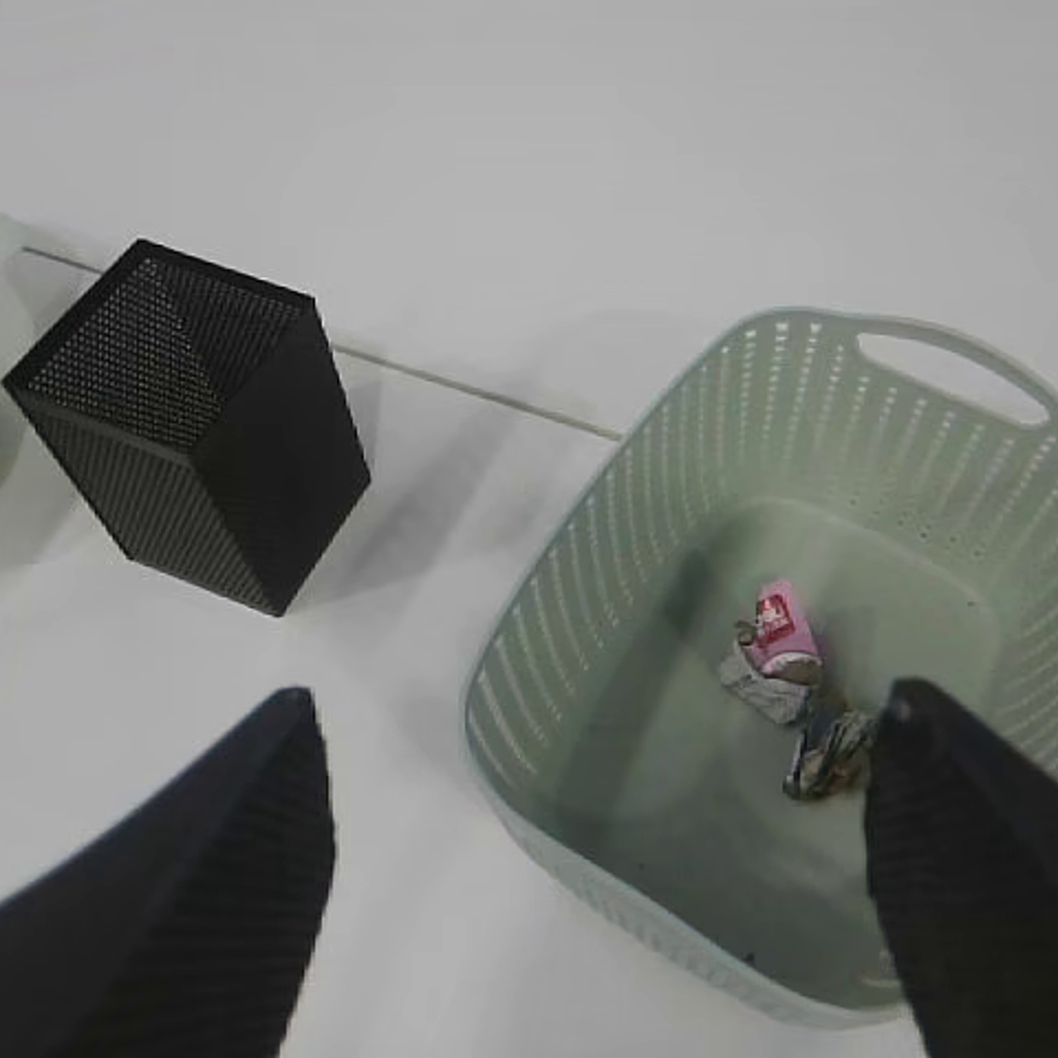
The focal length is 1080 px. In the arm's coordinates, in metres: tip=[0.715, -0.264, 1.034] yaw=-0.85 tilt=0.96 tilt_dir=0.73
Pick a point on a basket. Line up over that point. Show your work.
Basket: pixel (957, 541)
Where the gripper would land: (592, 977)
Error right in the picture ≈ 0.142 m
Error up in the picture ≈ 0.148 m
Picture right, in the arm's axes = (cos(yaw), sin(yaw)) = (cos(-0.85), sin(-0.85)) = (0.660, -0.751)
Picture up, in the arm's axes = (-sin(yaw), cos(yaw)) = (0.751, 0.660)
Move = error right × picture right + error up × picture up = 0.142 × (0.660, -0.751) + 0.148 × (0.751, 0.660) = (0.205, -0.009) m
Goal = tip + move = (0.715, -0.264) + (0.205, -0.009) = (0.920, -0.273) m
Length of the move = √(0.205² + (-0.009)²) = 0.205 m
Lined up before moving (within 0.02 m)? 0.205 ≥ 0.02, so no
